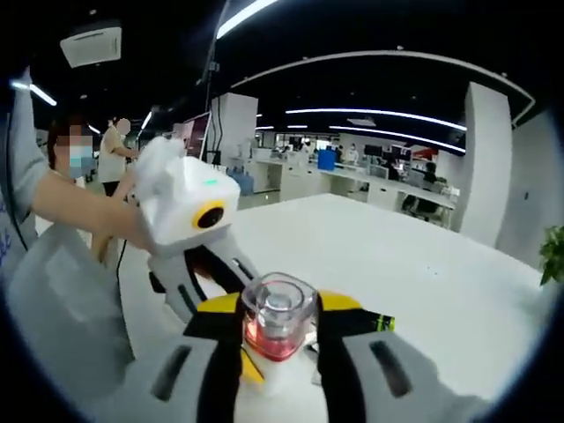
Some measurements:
How far into the scene is point (387, 327), counting from the camera? -> 220 millimeters
What's the camera's distance to point (325, 195)? -> 1117 millimeters
What's the camera depth reading for point (255, 287)? -> 106 millimeters
What is the depth value of point (293, 311)? -> 90 millimeters
What's the depth to point (251, 271)? -> 170 millimeters
